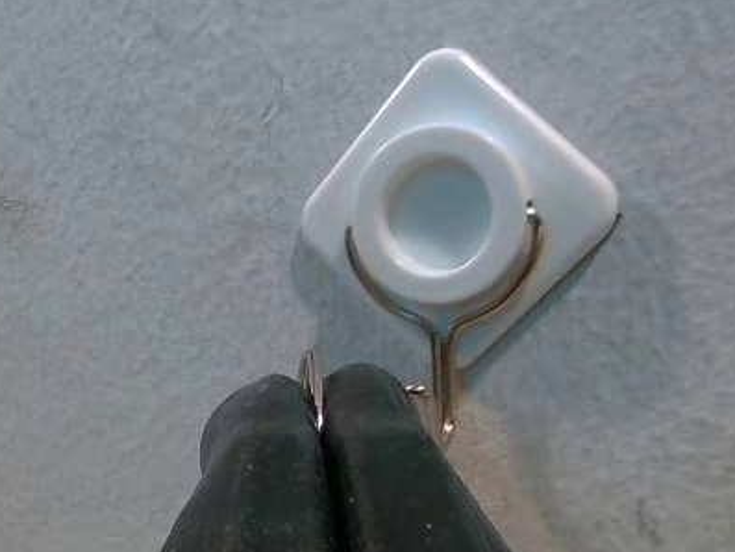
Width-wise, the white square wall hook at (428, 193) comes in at 1.6in.
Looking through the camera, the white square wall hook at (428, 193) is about 4.9in away.
